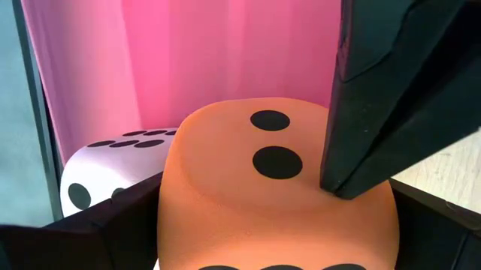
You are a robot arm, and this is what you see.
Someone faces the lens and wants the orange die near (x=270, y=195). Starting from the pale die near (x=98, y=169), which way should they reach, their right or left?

Left

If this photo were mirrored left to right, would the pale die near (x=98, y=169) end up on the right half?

Yes

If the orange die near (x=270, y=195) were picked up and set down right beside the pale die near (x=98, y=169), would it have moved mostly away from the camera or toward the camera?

Away from the camera

